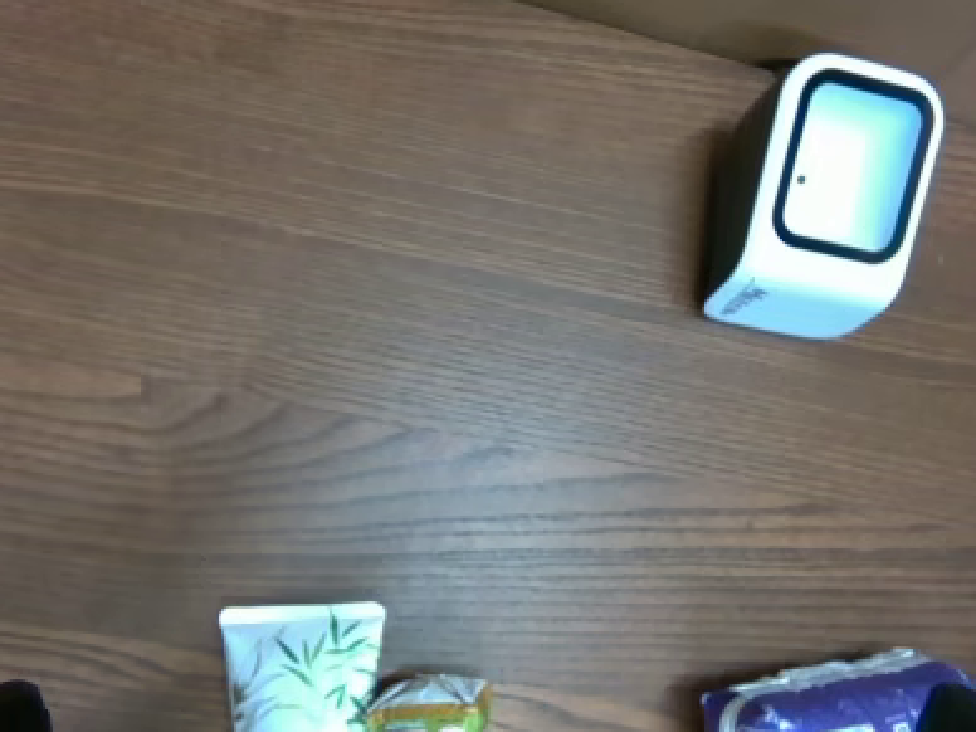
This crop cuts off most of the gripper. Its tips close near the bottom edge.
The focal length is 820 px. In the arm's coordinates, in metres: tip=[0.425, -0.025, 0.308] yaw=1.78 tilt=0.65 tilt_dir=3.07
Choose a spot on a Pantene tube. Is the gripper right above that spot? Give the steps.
Pantene tube: pixel (303, 650)
Going straight down, the gripper lands at: (330, 609)
Error right in the picture: about -0.013 m
Error up in the picture: about -0.019 m
Picture right, in the arm's axes = (cos(yaw), sin(yaw)) = (cos(1.78), sin(1.78)) = (-0.208, 0.978)
Picture up, in the arm's axes = (-sin(yaw), cos(yaw)) = (-0.978, -0.208)
Move = error right * picture right + error up * picture up = -0.013 * (-0.208, 0.978) + (-0.019) * (-0.978, -0.208) = (0.021, -0.009) m
New position = tip + move = (0.425, -0.025) + (0.021, -0.009) = (0.446, -0.034) m
Distance to move = sqrt(0.021^2 + (-0.009)^2) = 0.023 m
Lined up (within 0.02 m)? 0.023 >= 0.02, so no
